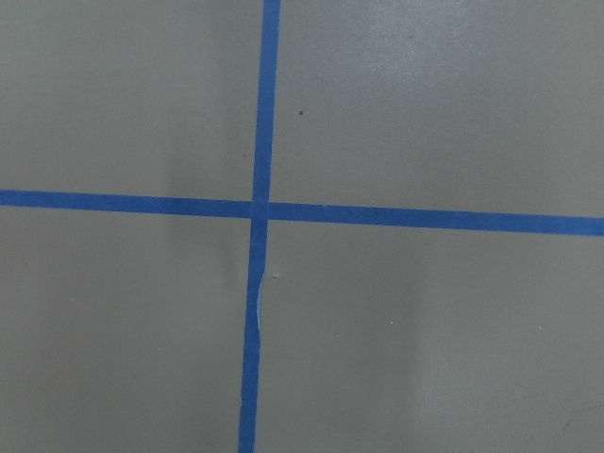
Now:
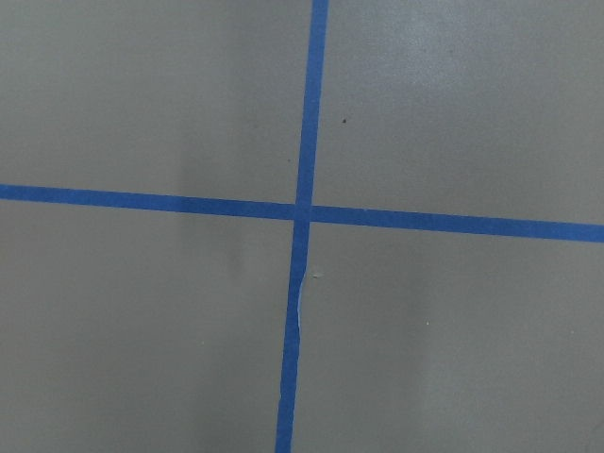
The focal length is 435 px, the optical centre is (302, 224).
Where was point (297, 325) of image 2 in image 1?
[257, 328]
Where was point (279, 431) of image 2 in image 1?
[241, 439]
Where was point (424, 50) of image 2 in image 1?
[382, 36]
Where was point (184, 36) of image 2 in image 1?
[131, 26]
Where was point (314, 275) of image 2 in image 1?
[273, 275]
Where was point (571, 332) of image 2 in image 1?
[540, 328]
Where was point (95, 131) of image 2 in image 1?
[40, 129]
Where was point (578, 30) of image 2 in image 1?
[543, 12]
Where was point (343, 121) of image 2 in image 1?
[300, 113]
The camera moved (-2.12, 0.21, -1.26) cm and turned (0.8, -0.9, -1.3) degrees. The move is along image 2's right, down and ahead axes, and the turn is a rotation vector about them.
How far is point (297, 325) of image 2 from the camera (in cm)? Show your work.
Match in image 1: (257, 328)
Lens distortion: small
Corrected for the turn = (257, 328) rotated by (-0.8, 0.9, 1.3) degrees = (261, 333)
Parallax in x = 261 - 297 = -36 px
Pixels from centre = 261 - 302 = -41 px
Depth = (focal length * move right - pixels from centre * move ahead) / parallax = (435 * (-2.12) - (-41) * (-1.26)) / (-36) = (-922.2 - 51.66) / (-36) = -973.86 / (-36) = 27.1 cm
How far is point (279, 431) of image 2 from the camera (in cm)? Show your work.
Match in image 1: (241, 439)
Lens distortion: small
Corrected for the turn = (241, 439) rotated by (-0.8, 0.9, 1.3) degrees = (243, 445)
Parallax in x = 243 - 279 = -36 px
Pixels from centre = 243 - 302 = -59 px
Depth = (focal length * move right - pixels from centre * move ahead) / parallax = (435 * (-2.12) - (-59) * (-1.26)) / (-36) = (-922.2 - 74.34) / (-36) = -996.54 / (-36) = 27.7 cm
